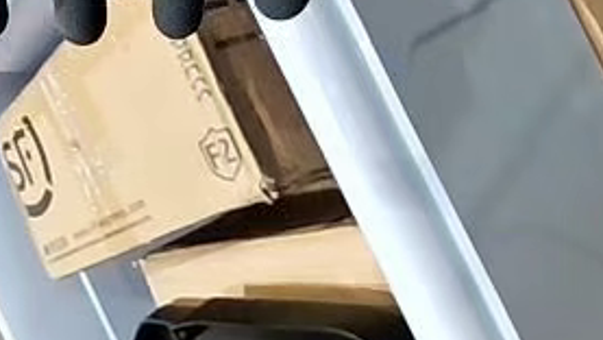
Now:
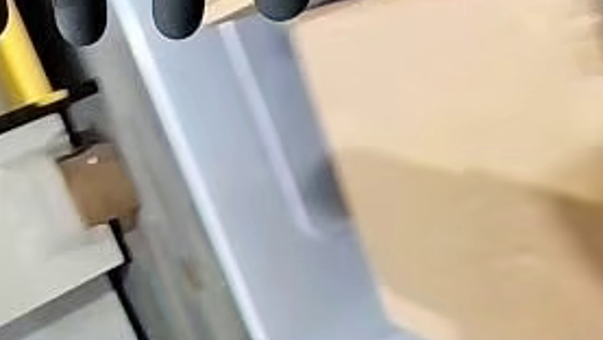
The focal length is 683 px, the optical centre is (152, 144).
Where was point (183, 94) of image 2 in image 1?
out of view
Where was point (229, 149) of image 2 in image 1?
out of view
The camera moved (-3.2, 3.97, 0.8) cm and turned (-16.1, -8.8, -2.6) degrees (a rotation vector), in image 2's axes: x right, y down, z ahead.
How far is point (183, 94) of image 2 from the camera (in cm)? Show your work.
Match in image 1: out of view, so can't triangulate
Estimated depth ≈ 54.8 cm
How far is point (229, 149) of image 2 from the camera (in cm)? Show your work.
Match in image 1: out of view, so can't triangulate
Estimated depth ≈ 56.2 cm
